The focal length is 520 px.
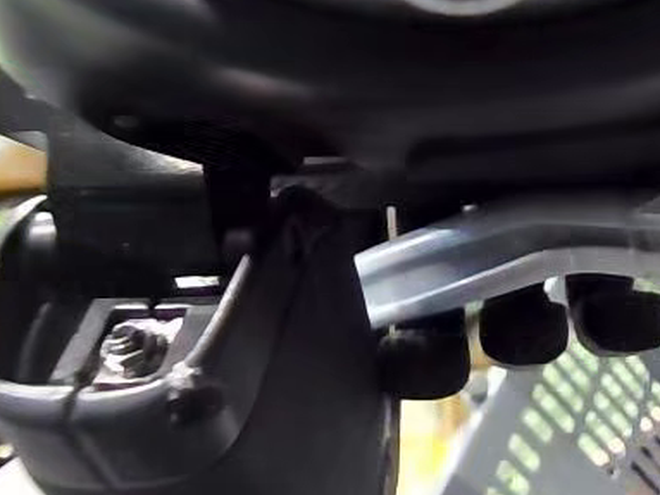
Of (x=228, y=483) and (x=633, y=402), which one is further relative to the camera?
(x=633, y=402)

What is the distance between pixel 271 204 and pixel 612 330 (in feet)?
0.292

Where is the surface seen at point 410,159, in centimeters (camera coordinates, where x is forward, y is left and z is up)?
(6.7, -1.1, 1.1)

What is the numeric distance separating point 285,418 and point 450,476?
0.163 metres

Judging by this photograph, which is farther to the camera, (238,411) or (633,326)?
(633,326)

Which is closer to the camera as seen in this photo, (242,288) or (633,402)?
(242,288)

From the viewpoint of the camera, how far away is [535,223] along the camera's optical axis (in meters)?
0.079

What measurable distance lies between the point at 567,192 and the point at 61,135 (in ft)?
0.227

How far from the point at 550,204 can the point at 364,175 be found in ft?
0.098

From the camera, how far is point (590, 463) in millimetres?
239

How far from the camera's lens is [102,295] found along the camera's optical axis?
72 millimetres

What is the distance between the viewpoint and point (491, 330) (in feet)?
0.389

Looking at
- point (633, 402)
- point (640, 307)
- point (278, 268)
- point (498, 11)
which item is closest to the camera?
point (498, 11)

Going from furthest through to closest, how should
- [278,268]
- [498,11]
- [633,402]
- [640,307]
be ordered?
[633,402] → [640,307] → [278,268] → [498,11]

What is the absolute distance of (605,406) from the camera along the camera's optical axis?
0.814 ft

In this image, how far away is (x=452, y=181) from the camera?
0.241ft

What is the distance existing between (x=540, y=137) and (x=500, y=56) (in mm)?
13

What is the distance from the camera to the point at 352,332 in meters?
0.086

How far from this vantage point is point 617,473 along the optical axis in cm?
24.4

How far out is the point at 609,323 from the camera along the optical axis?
0.374 ft

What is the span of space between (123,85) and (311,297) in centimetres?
3.4

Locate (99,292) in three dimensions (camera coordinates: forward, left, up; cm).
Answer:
(7.2, 2.9, -0.6)

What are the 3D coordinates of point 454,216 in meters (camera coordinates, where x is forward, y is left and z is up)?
(0.091, -0.022, 0.006)
